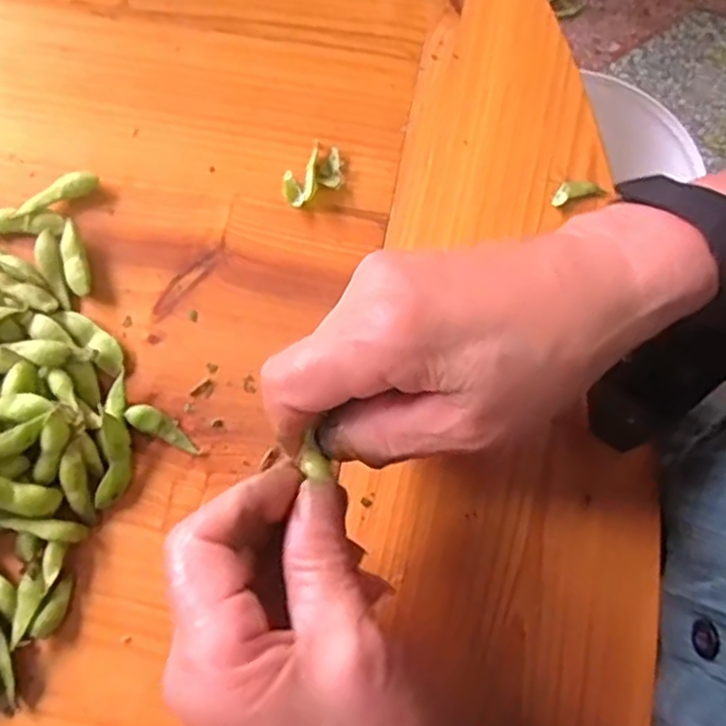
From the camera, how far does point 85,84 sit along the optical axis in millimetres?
328

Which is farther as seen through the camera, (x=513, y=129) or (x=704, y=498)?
(x=513, y=129)

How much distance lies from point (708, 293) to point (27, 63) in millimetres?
323

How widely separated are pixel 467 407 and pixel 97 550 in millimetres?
173

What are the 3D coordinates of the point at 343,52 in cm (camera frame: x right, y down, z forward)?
(-1.0, -15.5, 33.6)

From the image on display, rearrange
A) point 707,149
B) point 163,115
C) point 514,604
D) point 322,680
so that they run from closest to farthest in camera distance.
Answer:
point 322,680
point 514,604
point 163,115
point 707,149

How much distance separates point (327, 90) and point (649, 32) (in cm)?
111.6

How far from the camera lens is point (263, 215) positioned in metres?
0.320

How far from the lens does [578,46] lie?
1.195m

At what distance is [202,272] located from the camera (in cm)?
31.3

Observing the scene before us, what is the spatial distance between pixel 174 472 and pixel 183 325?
6.4 centimetres

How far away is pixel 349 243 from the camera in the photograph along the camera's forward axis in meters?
0.319

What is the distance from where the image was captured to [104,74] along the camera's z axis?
0.329 meters

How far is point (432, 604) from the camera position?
294mm

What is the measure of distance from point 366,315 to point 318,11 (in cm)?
20.3

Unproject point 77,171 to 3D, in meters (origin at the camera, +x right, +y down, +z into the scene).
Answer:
(-0.133, -0.089, 0.313)

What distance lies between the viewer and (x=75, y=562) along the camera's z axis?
0.289 m

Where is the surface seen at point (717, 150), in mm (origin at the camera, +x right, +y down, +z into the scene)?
(583, -352, 1152)

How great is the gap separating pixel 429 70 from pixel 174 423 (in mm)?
208

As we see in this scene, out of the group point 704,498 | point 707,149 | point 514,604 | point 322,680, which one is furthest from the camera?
point 707,149

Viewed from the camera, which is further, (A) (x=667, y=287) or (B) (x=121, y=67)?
(B) (x=121, y=67)

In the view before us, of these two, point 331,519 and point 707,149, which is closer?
point 331,519

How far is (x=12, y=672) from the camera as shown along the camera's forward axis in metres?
0.275
